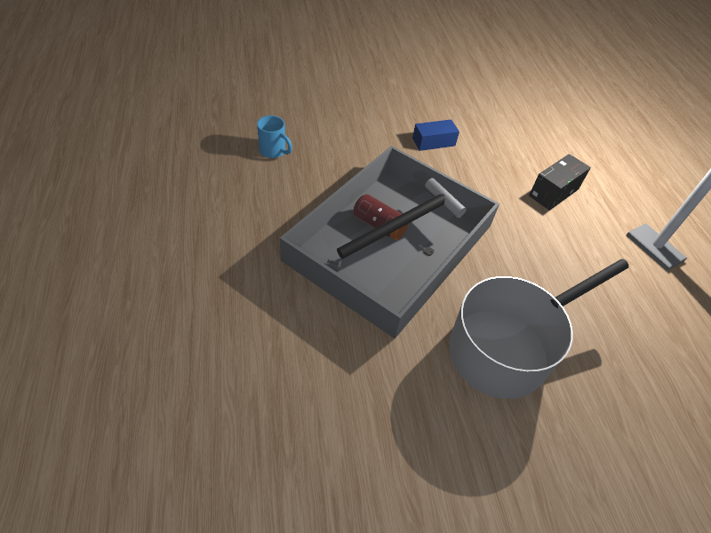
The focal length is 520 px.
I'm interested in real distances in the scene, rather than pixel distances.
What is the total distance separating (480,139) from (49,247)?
1.090 metres

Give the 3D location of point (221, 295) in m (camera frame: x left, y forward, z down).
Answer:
(0.271, 1.056, 0.058)

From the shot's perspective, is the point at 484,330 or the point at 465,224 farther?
the point at 465,224

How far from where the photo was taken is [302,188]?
1.266m

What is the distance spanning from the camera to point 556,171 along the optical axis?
4.148 feet

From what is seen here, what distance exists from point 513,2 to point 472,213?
47.17 inches

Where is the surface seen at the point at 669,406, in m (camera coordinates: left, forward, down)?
(-0.589, 0.978, 0.262)

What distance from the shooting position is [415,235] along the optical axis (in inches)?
47.01

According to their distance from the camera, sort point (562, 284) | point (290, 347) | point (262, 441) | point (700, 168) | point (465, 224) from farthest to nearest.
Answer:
point (700, 168) → point (465, 224) → point (562, 284) → point (290, 347) → point (262, 441)

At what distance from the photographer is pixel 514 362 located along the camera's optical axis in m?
1.006

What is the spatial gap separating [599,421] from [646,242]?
493 mm

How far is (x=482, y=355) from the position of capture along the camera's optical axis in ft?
2.924

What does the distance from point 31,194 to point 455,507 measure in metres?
1.108

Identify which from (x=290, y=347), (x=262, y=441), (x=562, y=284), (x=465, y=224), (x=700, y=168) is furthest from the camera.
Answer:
(x=700, y=168)

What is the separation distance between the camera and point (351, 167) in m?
1.328

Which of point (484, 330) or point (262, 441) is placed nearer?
point (262, 441)

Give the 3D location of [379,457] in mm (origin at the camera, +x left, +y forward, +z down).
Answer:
(-41, 879, 321)

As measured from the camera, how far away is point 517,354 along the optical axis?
1.019 metres

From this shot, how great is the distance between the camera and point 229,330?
100.8 centimetres

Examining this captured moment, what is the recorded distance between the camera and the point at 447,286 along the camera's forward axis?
1114 millimetres

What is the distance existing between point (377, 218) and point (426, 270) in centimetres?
15.6

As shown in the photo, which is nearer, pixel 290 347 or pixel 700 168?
pixel 290 347

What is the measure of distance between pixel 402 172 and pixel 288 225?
0.323 meters
